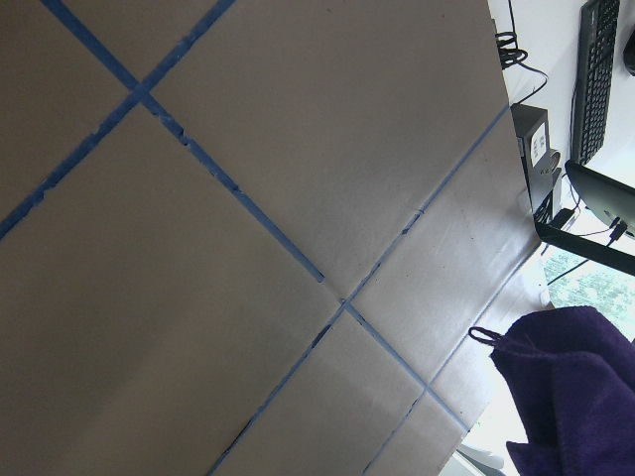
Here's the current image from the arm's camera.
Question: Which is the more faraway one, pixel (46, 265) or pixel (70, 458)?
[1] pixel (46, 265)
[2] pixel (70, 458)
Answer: 2

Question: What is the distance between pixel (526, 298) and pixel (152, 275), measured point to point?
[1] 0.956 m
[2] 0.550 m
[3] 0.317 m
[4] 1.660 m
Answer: 1

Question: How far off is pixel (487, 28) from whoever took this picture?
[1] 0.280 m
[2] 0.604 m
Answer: 2

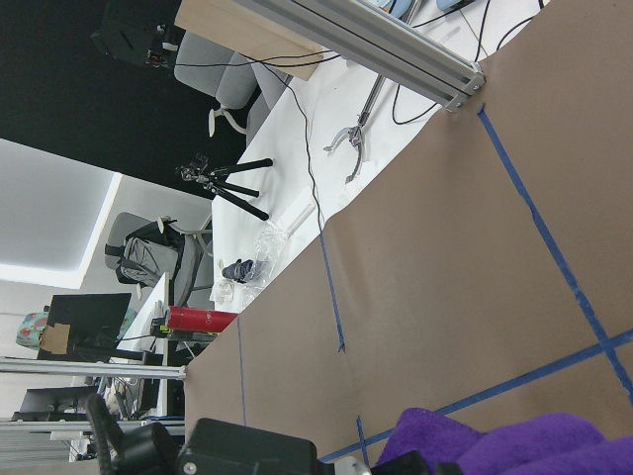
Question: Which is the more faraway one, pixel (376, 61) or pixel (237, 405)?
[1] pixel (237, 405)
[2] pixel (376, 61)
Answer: 1

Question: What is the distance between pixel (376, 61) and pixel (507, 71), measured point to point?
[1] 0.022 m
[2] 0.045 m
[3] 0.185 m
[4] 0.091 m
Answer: 3

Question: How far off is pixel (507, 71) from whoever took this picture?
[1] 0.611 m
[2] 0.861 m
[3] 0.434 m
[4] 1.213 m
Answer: 1

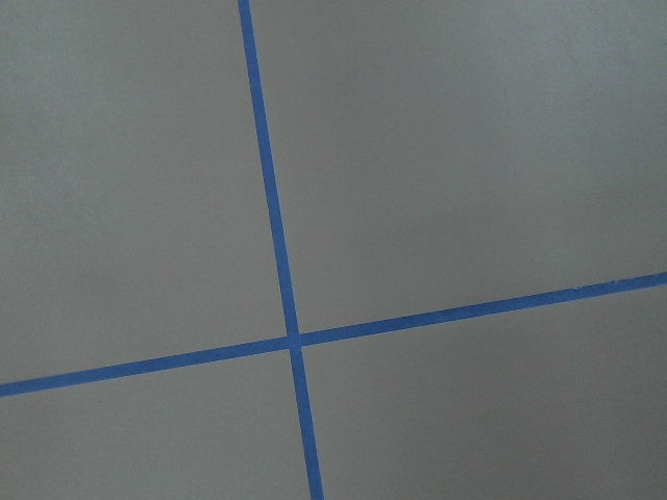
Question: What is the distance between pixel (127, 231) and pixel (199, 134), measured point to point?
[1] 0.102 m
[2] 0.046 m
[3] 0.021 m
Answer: 1

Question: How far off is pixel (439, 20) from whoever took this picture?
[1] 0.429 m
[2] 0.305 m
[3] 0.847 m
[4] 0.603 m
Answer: 1

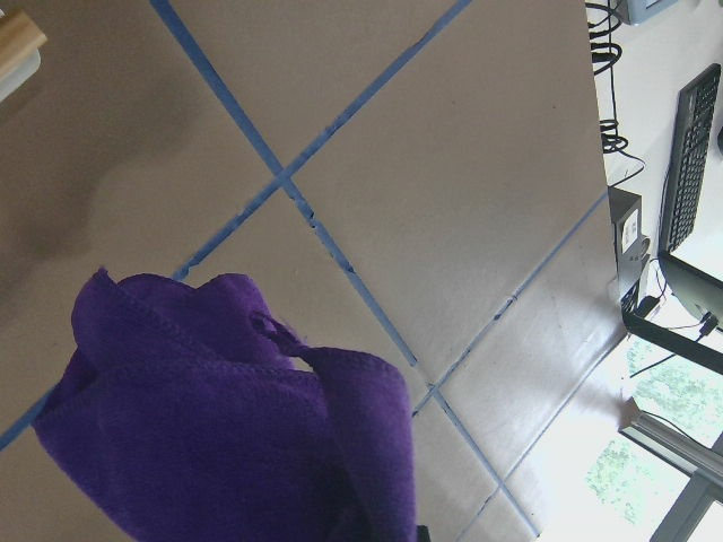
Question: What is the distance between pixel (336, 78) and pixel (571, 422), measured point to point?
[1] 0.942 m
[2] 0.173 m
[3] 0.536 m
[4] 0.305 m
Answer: 1

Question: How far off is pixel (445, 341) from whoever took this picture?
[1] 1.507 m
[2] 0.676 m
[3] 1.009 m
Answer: 2

